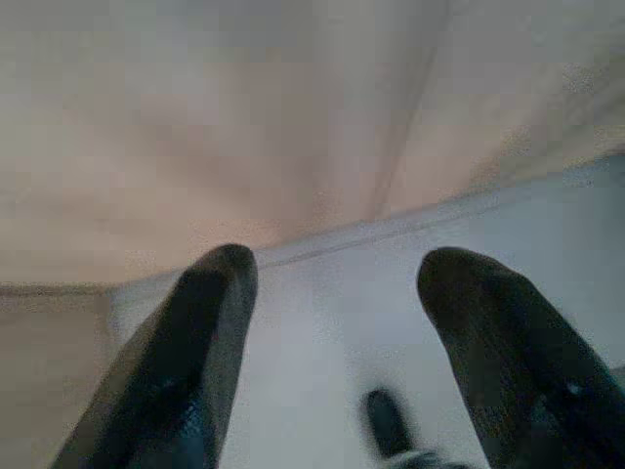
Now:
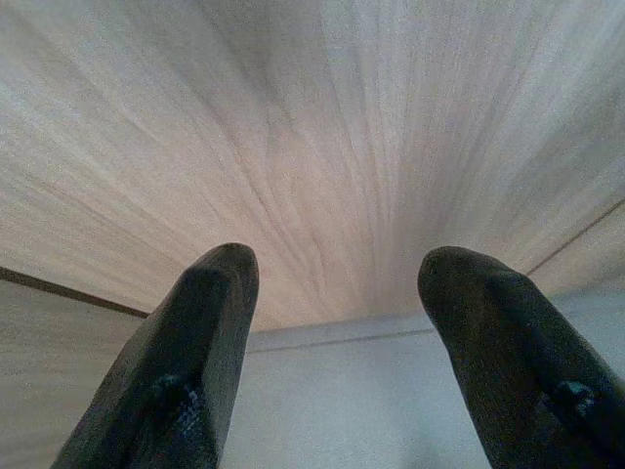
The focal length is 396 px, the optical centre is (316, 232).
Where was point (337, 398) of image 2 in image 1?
hidden
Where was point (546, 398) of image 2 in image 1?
on the gripper
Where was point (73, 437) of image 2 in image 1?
on the gripper
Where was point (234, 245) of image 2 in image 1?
on the gripper
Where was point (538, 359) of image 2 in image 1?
on the gripper
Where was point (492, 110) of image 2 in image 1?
out of view
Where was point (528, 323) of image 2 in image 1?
on the gripper
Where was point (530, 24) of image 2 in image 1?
out of view
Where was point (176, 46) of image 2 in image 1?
out of view
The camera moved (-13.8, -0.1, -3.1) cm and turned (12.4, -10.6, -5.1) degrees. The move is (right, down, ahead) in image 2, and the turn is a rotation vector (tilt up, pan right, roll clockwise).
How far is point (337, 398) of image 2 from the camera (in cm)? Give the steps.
In image 1: hidden, so can't triangulate
Depth by eye ≈ 66.5 cm
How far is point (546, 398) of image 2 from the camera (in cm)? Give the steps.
In image 1: it moves with the camera, so can't triangulate
Depth by eye ≈ 5.7 cm
